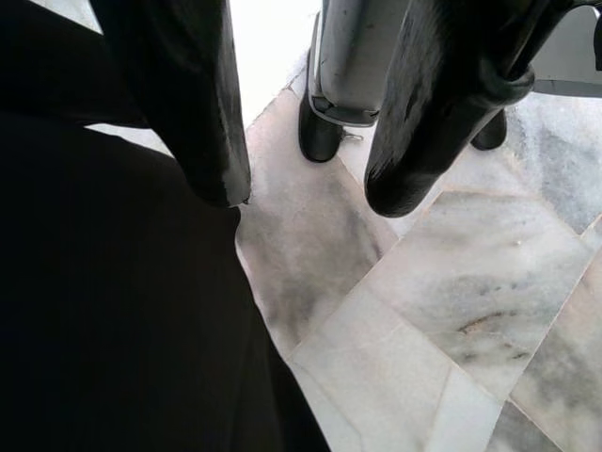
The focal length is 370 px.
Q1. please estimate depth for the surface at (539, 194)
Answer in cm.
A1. 64.9

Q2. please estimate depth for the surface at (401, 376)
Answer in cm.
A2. 66.4

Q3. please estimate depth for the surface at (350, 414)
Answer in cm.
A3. 66.3

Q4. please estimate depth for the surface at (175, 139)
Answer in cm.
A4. 6.9

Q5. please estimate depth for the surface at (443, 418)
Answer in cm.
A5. 67.5

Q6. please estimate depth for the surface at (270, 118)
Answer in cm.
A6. 61.5

